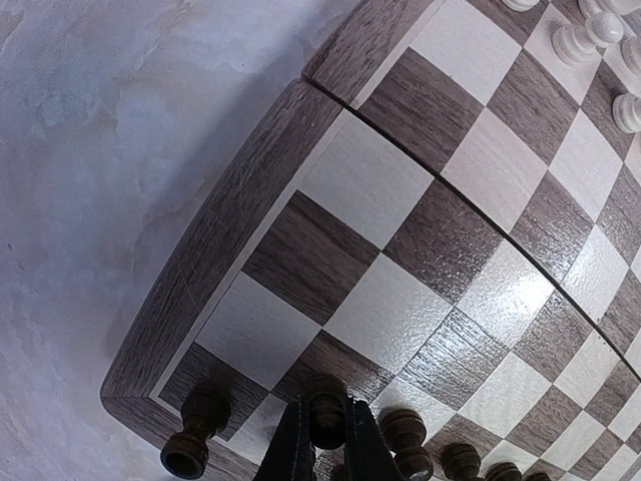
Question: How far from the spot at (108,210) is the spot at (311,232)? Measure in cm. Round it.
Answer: 9 cm.

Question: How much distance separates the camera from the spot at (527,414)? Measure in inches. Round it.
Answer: 4 in.

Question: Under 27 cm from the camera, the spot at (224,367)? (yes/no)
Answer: Yes.

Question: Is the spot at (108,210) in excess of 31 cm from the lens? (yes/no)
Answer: No.

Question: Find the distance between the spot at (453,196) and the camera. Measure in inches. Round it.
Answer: 4 in.

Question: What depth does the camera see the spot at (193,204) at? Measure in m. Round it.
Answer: 0.13 m.

